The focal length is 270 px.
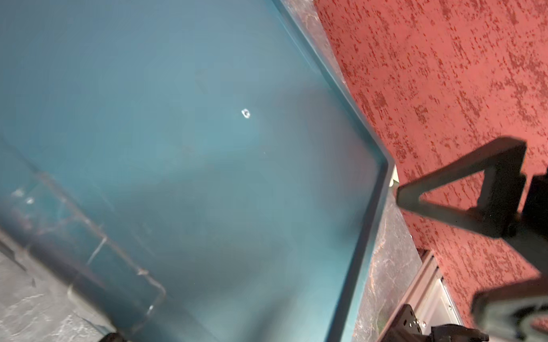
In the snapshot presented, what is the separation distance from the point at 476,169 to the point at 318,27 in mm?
638

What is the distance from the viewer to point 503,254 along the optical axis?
2.113 feet

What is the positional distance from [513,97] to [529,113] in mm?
39

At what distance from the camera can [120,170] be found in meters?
0.090

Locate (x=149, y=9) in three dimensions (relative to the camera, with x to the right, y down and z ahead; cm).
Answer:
(-5.6, -6.7, 12.0)

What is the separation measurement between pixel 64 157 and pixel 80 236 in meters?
0.024

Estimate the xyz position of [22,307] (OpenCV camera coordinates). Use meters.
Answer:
(-0.214, 0.109, 0.205)

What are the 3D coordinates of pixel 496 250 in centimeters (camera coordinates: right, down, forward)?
(51.4, 17.6, 65.0)

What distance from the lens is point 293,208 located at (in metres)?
0.144

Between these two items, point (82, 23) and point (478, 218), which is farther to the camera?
point (478, 218)

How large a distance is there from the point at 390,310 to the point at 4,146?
63.0 cm

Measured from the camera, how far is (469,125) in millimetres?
630

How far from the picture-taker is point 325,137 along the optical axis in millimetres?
188

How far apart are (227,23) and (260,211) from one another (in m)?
0.099

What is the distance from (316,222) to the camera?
156 millimetres

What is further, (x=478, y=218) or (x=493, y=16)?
(x=493, y=16)

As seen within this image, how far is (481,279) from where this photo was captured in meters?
0.683

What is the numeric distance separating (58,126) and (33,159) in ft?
0.041

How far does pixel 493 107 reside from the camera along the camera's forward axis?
0.598 m

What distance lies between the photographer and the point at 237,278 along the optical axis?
0.366 ft

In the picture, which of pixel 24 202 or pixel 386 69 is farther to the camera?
pixel 386 69

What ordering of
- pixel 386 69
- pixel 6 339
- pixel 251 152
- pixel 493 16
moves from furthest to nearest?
pixel 386 69
pixel 493 16
pixel 6 339
pixel 251 152

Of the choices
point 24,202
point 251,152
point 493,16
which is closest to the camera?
point 24,202
